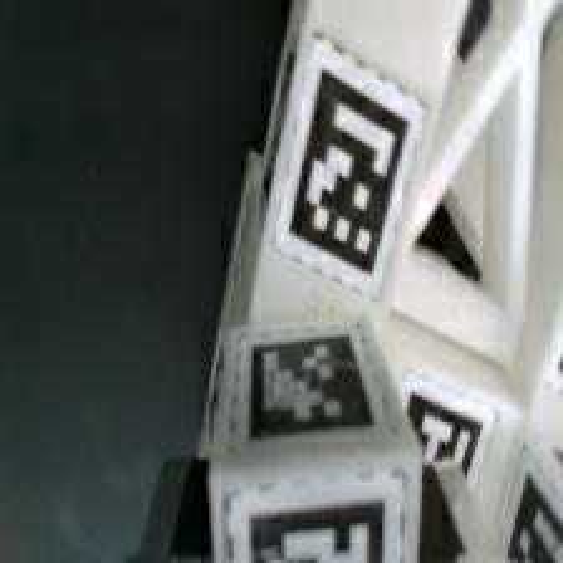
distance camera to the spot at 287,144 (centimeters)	9.5
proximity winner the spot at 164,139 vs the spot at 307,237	spot at 307,237
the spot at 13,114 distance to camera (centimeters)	16.1
